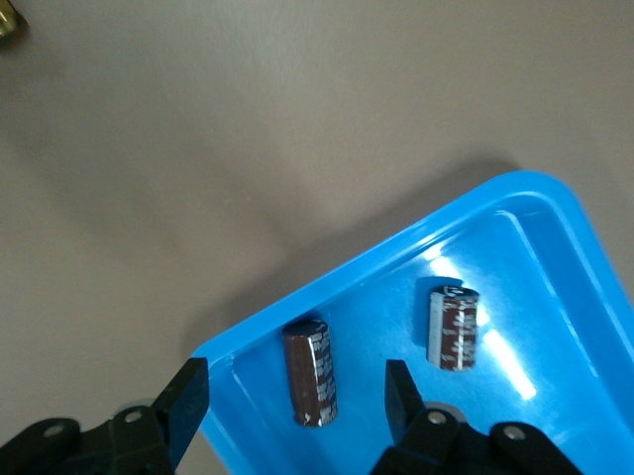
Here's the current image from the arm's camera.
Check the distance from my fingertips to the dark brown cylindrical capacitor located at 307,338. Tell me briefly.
Roughly 6.2 centimetres.

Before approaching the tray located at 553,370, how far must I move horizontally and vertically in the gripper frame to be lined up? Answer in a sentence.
Move the gripper 16.7 centimetres right and 3.2 centimetres down.

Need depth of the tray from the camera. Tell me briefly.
25.5 centimetres from the camera.

